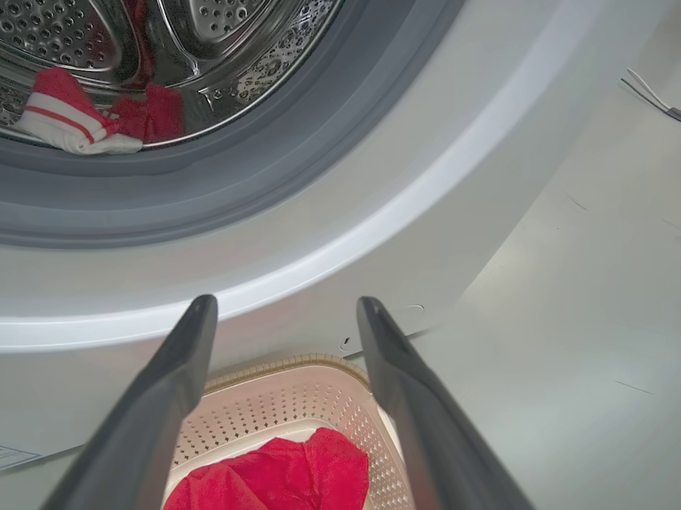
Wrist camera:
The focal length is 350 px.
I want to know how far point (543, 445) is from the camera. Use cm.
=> 42.5 centimeters
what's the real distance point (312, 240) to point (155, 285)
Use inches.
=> 4.3 inches
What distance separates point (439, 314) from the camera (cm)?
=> 45.8 centimeters
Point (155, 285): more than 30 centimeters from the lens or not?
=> no
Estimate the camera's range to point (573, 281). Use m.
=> 0.595 meters
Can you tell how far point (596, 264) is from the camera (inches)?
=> 24.7 inches
